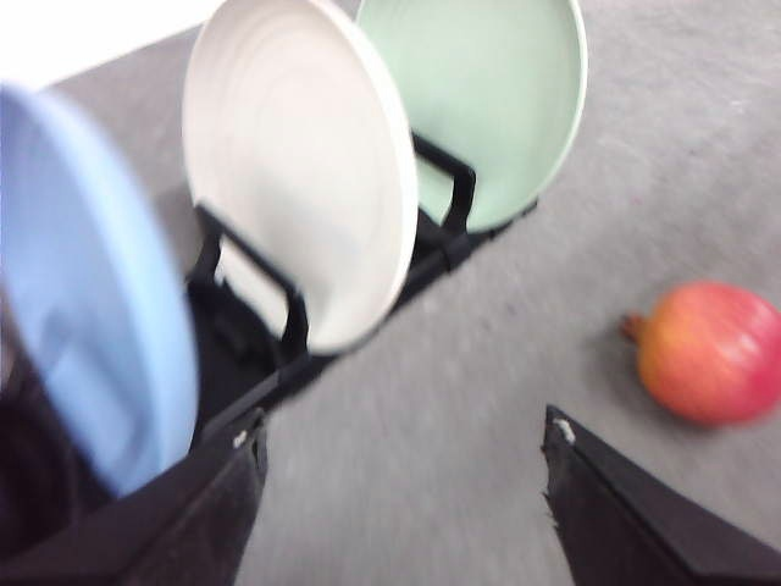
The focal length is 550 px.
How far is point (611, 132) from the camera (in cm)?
53.4
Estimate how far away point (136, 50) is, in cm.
63.9
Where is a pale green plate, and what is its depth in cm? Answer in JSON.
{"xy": [489, 72], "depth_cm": 39.6}
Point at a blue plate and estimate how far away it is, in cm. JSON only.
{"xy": [90, 277], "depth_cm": 30.3}
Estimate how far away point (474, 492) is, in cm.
31.4
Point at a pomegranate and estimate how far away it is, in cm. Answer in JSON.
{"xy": [709, 342], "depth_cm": 29.5}
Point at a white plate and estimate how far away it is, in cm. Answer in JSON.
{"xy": [299, 155], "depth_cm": 34.7}
